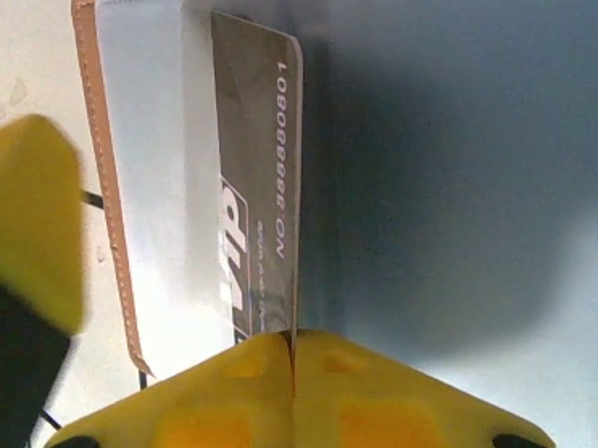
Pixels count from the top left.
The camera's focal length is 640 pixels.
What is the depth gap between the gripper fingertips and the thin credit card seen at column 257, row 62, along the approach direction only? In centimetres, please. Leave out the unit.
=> 2.4
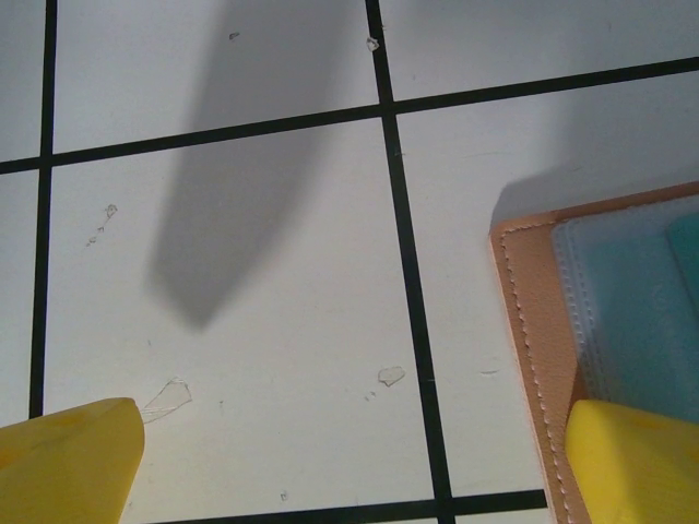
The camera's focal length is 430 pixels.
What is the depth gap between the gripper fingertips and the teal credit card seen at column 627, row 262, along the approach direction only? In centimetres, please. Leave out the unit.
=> 2.0
